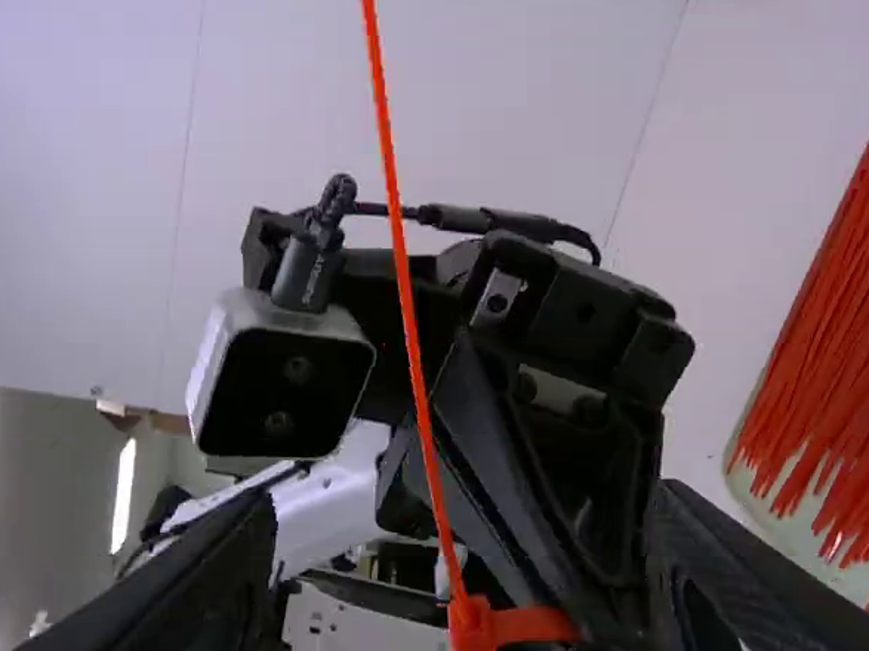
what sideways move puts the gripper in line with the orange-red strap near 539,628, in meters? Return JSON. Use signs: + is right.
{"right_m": 0.016}

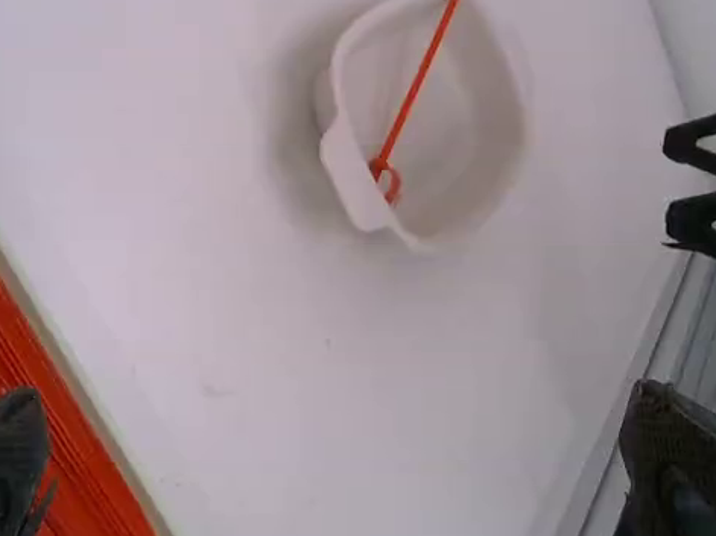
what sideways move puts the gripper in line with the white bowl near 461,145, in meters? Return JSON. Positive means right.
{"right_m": 0.094}

